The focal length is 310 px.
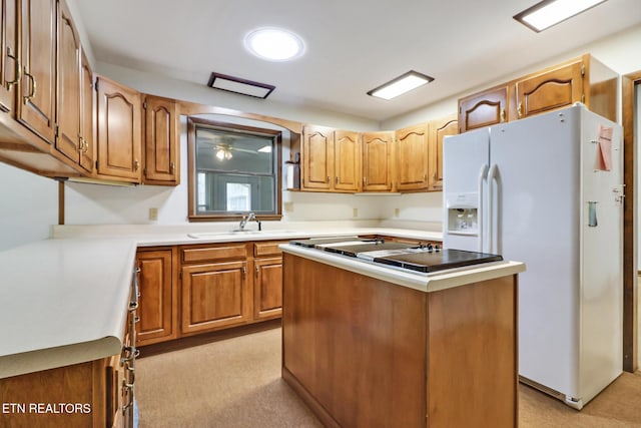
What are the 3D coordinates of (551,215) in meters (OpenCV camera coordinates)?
(1.35, 0.01, 1.81)

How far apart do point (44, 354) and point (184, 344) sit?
2.34 meters

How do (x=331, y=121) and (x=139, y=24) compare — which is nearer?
(x=139, y=24)

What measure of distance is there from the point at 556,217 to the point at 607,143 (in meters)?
0.62

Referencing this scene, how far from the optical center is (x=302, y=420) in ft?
5.44

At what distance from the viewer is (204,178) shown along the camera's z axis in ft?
10.5

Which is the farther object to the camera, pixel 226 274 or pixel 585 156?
pixel 226 274

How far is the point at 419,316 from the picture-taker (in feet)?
3.55

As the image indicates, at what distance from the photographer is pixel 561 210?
5.81ft

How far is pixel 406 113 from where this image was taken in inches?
160

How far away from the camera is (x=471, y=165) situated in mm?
2258

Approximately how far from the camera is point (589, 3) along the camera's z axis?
1910mm

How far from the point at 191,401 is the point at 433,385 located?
4.88ft

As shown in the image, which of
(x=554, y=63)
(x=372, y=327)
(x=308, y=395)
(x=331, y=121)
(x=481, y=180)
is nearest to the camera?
(x=372, y=327)

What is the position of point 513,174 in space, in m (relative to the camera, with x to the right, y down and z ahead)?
(1.24, -0.25, 1.99)

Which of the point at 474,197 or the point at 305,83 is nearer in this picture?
the point at 474,197

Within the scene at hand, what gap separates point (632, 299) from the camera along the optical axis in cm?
212

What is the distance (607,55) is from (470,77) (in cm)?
99

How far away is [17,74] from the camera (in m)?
0.97

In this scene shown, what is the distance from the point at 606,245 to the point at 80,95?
3.34 metres

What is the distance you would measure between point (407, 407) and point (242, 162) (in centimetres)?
288

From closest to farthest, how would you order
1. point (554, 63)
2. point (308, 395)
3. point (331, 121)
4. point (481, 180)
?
1. point (308, 395)
2. point (481, 180)
3. point (554, 63)
4. point (331, 121)

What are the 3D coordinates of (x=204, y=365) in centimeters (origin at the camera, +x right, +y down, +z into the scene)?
(-85, 111, 228)
